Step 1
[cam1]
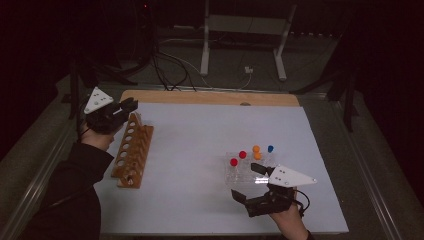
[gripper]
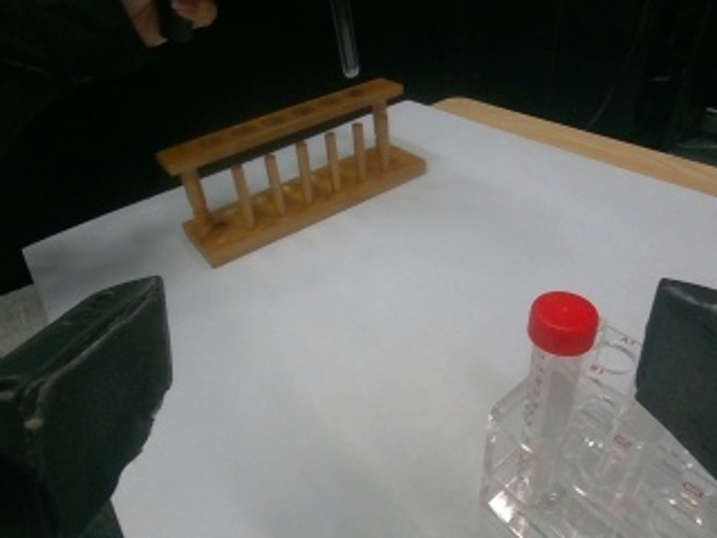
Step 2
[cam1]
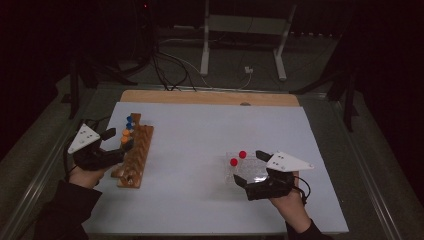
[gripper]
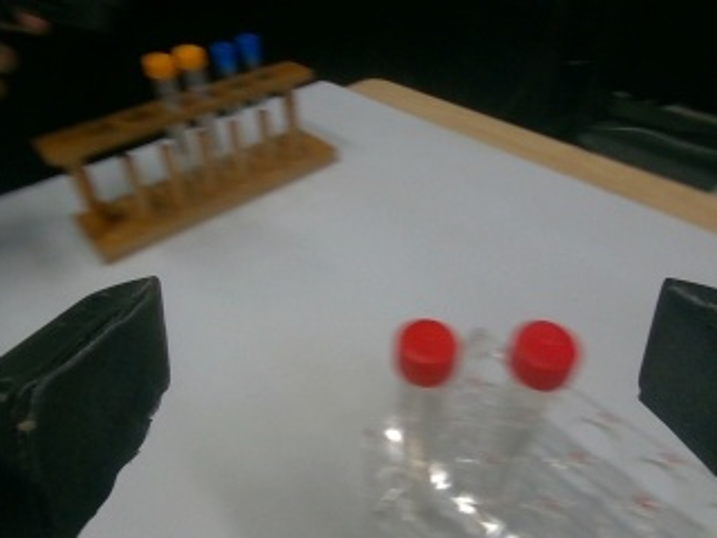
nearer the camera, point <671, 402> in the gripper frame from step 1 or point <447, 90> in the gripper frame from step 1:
point <671, 402> in the gripper frame from step 1
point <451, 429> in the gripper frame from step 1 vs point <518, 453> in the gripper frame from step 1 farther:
point <451, 429> in the gripper frame from step 1
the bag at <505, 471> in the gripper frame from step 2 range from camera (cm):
18.1
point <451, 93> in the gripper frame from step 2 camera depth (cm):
164.2
